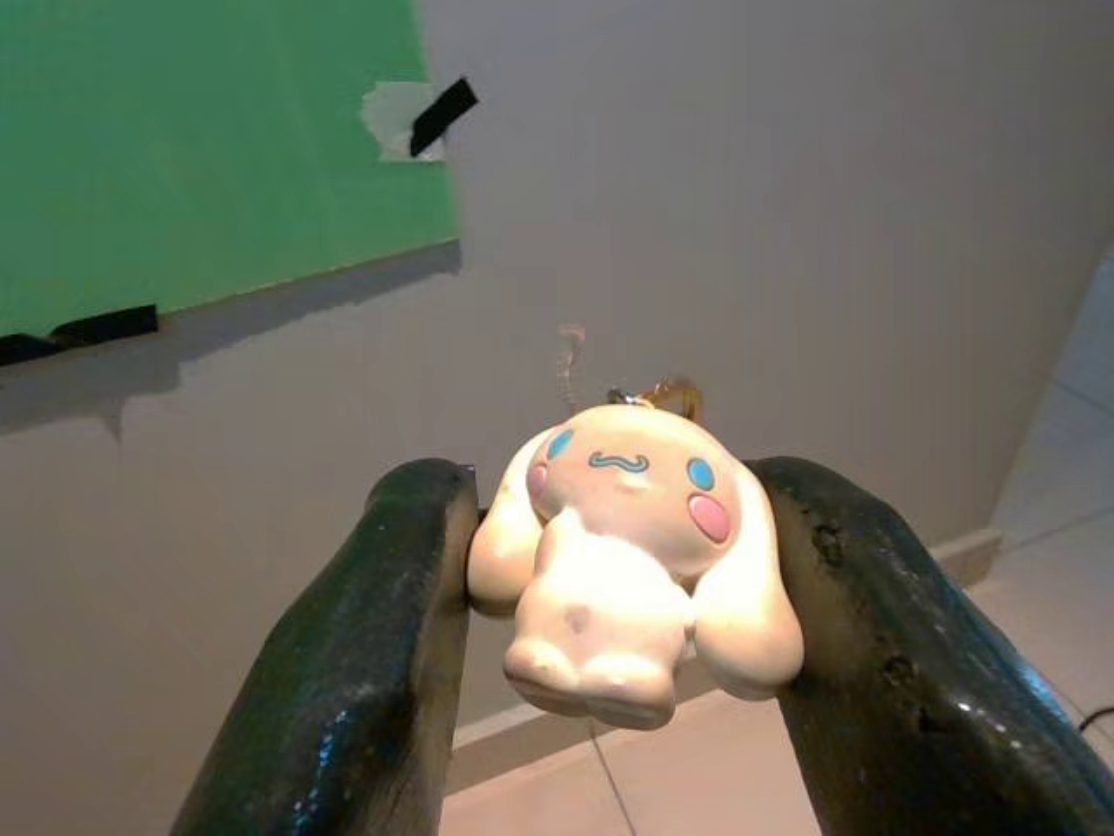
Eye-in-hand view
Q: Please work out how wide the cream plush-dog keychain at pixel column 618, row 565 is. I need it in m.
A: Best guess: 0.037 m.
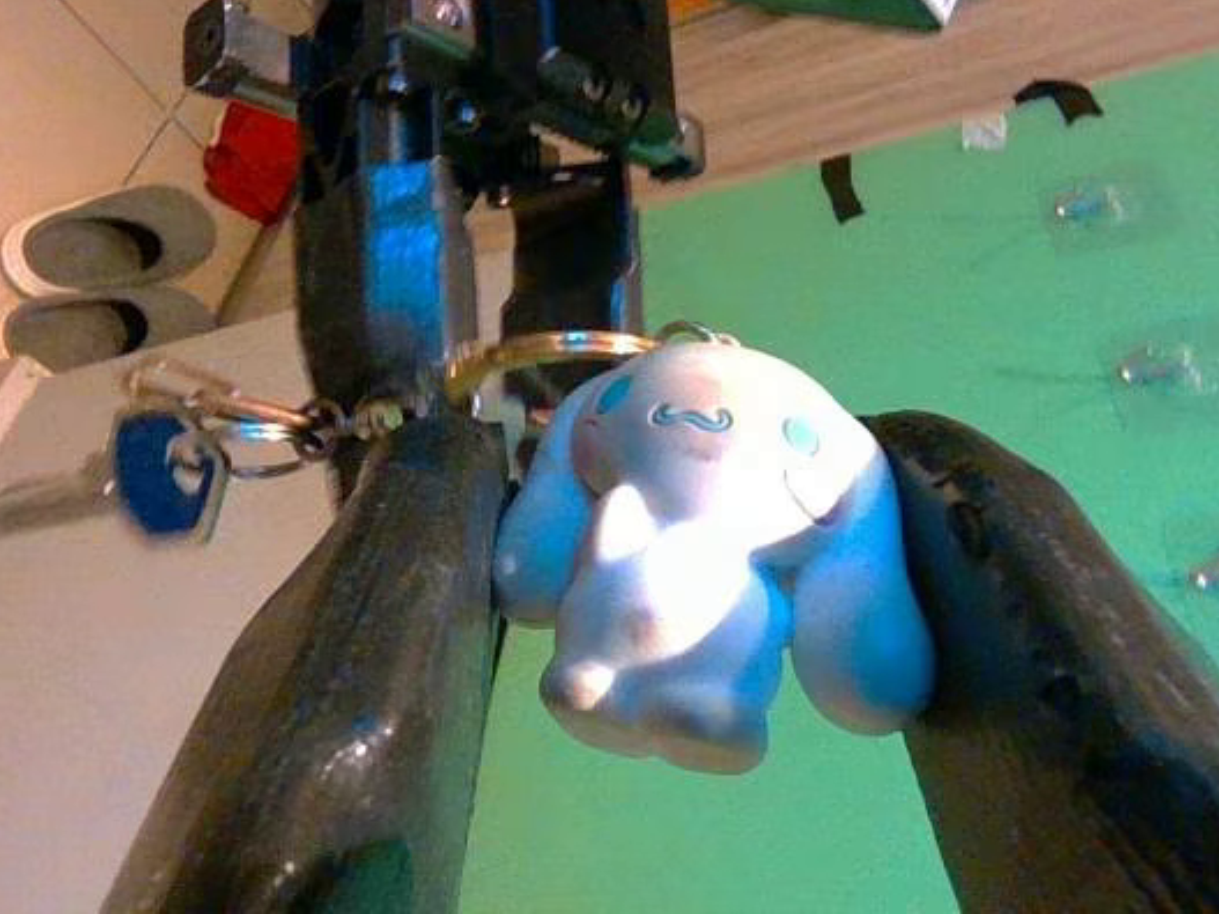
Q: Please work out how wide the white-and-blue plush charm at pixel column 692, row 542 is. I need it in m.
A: Best guess: 0.038 m.
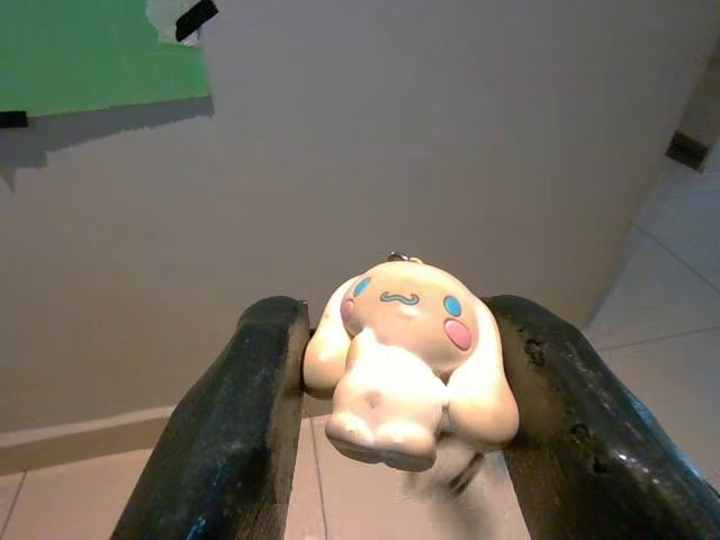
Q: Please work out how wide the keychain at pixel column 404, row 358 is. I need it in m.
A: Best guess: 0.038 m.
